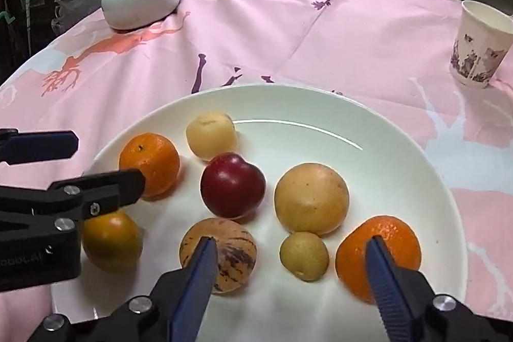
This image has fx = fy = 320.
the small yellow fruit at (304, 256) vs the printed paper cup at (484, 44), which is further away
printed paper cup

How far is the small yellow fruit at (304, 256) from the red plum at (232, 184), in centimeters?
5.8

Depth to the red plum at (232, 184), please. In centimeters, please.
18.1

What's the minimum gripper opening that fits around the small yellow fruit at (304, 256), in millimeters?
30

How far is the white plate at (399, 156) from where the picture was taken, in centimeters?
20.9

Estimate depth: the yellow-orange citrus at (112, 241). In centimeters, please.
15.1

